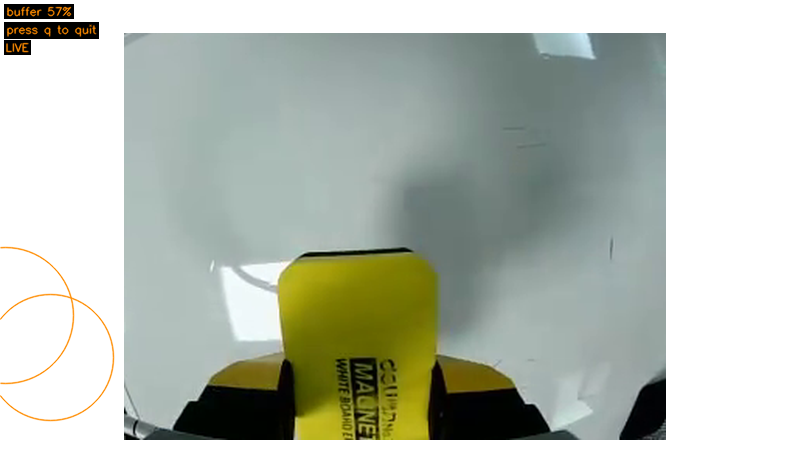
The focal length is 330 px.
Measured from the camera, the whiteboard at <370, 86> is 7.6 inches away.
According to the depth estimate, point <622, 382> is 8.9 inches from the camera.
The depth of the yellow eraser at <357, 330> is 3.7 inches.
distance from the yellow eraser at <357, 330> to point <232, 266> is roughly 5.8 inches
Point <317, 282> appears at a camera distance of 3.6 inches.
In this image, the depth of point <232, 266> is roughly 8.0 inches.
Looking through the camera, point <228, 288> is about 8.0 inches away.
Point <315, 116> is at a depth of 7.6 inches.
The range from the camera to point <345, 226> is 8.0 inches.
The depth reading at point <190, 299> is 8.0 inches.
